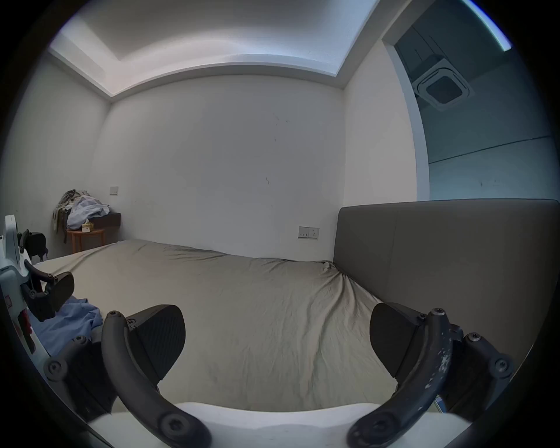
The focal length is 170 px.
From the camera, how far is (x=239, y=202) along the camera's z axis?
1353mm

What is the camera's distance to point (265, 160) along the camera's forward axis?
134.7cm

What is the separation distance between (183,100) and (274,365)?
7.139 feet

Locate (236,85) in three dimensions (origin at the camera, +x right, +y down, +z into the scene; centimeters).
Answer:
(-45.7, -144.5, 127.4)

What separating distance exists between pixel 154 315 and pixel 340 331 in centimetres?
60.5

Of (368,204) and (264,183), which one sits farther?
(264,183)

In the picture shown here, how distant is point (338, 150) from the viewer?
4.536ft

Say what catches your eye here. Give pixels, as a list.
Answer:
- shirt (70, 321)

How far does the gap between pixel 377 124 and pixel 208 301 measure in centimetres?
140.1

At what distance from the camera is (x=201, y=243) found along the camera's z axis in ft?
4.426

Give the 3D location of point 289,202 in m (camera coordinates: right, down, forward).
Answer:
(0.078, -0.183, 1.381)

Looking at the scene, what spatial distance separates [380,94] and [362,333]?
1.374m

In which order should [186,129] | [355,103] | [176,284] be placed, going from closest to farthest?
[176,284] < [355,103] < [186,129]

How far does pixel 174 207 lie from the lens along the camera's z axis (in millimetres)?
1311

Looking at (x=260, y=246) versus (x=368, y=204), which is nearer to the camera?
(x=368, y=204)

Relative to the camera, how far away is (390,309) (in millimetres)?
67

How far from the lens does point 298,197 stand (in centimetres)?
138.3

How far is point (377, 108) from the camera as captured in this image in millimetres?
830
